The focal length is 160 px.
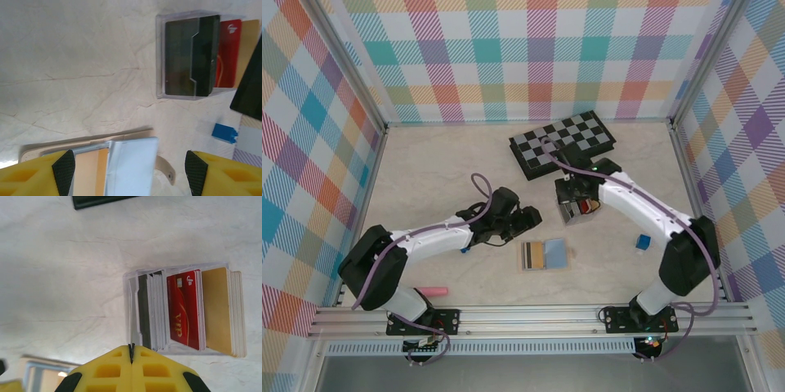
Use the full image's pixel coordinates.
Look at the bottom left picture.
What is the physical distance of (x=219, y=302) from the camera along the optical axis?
163 millimetres

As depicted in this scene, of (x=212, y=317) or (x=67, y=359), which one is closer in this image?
(x=212, y=317)

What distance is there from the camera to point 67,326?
9.46 inches

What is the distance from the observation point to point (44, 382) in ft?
0.772

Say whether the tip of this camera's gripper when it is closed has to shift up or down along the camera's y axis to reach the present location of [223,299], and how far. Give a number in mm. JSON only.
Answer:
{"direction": "up", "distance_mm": 31}

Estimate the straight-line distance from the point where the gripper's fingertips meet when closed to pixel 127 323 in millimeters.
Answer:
146

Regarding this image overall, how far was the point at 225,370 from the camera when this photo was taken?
235 millimetres

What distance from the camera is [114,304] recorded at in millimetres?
239

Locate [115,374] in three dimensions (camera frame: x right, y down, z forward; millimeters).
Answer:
(-6, 36, 72)

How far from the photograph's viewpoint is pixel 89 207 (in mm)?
239

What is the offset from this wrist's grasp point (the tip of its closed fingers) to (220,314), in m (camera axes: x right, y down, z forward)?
(0.091, -0.015, 0.070)

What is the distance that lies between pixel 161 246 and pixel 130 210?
7.0cm

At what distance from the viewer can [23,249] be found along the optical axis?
24.2 centimetres

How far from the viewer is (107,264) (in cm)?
23.9

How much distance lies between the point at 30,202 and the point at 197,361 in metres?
0.345

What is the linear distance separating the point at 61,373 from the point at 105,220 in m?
0.238

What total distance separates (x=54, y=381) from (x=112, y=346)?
3.89 inches

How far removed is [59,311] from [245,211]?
1.026ft

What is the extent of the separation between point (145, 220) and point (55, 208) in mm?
136

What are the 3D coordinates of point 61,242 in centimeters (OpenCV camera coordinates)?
(-10.2, -7.9, 24.0)

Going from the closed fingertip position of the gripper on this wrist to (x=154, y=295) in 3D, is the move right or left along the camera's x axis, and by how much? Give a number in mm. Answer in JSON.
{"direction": "right", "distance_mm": 26}

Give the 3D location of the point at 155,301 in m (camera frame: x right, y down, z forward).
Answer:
(0.030, 0.008, 0.180)

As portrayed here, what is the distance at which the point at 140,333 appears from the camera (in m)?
0.196

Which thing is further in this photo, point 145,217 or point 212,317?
point 145,217
